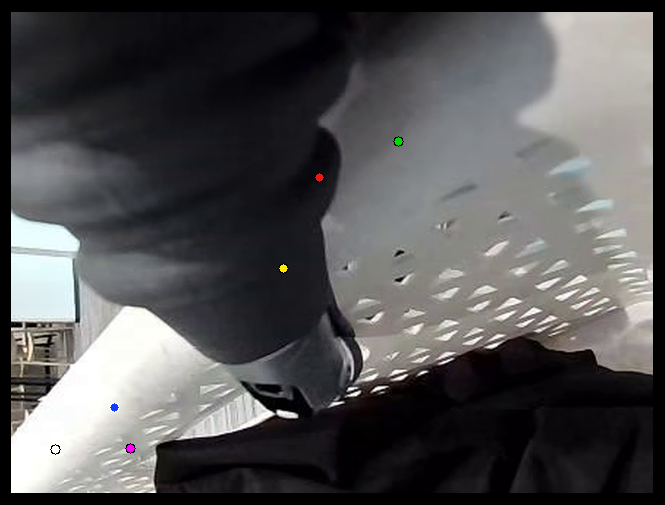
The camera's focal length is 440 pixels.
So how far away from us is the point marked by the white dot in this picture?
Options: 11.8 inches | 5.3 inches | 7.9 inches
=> 5.3 inches
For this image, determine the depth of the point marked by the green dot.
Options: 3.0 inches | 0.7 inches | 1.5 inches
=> 3.0 inches
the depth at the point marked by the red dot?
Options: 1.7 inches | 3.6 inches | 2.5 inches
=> 2.5 inches
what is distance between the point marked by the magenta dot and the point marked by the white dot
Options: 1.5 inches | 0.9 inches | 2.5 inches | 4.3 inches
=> 0.9 inches
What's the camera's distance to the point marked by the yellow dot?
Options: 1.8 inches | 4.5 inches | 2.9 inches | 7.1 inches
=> 2.9 inches
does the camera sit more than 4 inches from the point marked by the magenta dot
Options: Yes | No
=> Yes
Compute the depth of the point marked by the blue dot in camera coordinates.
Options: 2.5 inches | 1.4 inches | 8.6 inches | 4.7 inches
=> 4.7 inches
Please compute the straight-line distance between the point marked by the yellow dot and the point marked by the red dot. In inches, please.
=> 0.7 inches
